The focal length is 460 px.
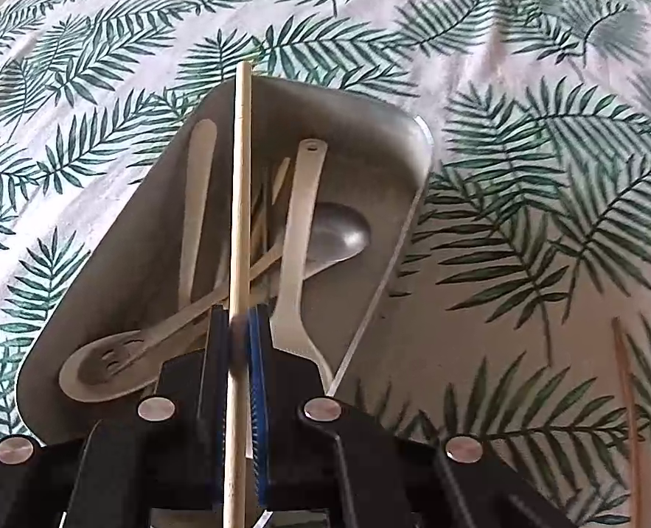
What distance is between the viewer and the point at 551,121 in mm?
269

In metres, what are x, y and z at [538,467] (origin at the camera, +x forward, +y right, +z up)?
(0.184, 0.104, -0.097)

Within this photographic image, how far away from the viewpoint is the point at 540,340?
0.210m

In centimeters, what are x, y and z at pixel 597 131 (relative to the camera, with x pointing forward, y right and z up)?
(26.4, 19.2, 8.2)

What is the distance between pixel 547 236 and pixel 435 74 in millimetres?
138

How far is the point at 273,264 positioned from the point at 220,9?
0.874 ft

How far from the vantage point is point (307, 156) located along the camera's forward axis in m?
0.238

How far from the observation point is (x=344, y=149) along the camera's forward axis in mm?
247

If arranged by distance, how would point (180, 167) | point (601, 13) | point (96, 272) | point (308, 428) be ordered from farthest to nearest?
point (601, 13) → point (180, 167) → point (96, 272) → point (308, 428)

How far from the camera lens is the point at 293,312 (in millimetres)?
209

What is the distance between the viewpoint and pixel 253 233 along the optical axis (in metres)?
0.237

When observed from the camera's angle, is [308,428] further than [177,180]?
No

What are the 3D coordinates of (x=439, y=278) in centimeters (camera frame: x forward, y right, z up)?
(22.9, 5.9, -0.8)

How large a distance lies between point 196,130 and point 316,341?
0.122 metres

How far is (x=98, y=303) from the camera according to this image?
193 millimetres

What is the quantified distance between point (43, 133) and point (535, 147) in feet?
1.182

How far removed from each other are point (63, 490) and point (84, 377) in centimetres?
14.3

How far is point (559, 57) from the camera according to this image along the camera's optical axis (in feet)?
0.966

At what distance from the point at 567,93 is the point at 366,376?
24.2 cm

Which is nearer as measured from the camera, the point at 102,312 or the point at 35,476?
the point at 35,476

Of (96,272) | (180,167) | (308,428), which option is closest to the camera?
(308,428)

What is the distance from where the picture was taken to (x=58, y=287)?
0.237 m

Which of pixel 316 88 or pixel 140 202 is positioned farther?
pixel 316 88
